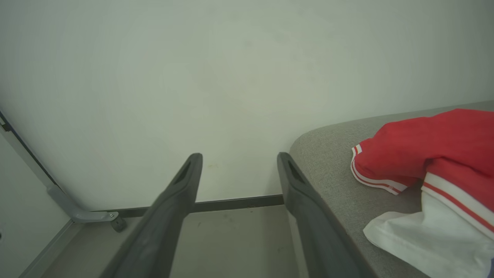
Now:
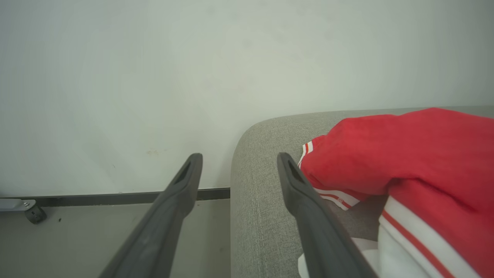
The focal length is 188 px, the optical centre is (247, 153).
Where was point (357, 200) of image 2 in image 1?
[405, 186]
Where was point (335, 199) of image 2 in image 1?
[387, 186]
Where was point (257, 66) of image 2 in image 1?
[300, 86]
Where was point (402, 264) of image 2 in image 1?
[439, 210]
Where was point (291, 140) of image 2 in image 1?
[340, 145]
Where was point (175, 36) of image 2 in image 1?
[233, 72]
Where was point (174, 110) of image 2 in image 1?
[232, 129]
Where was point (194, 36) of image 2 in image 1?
[248, 70]
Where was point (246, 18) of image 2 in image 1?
[290, 50]
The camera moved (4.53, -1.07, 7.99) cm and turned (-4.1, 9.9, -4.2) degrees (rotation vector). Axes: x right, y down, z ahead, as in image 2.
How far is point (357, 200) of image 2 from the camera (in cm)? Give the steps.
Same point in image 1: (405, 186)
Lens distortion: small
With the camera's turn undone = (405, 186) rotated by (4.1, -9.9, 4.2) degrees = (353, 178)
Disparity in y = 178 − 200 = -22 px
Pixels from centre = 178 − 153 = 25 px
Depth = (focal length × move down − pixels from centre × move ahead) / disparity = (188 × (-1.07) − 25 × 7.99) / (-22) = (-201.16 − 199.75) / (-22) = -400.91 / (-22) = 18.2 cm
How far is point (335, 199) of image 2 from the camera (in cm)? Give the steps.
Same point in image 1: (387, 186)
Lens distortion: small
With the camera's turn undone = (387, 186) rotated by (4.1, -9.9, 4.2) degrees = (339, 178)
Disparity in y = 178 − 199 = -21 px
Pixels from centre = 178 − 153 = 25 px
Depth = (focal length × move down − pixels from centre × move ahead) / disparity = (188 × (-1.07) − 25 × 7.99) / (-21) = (-201.16 − 199.75) / (-21) = -400.91 / (-21) = 19.1 cm
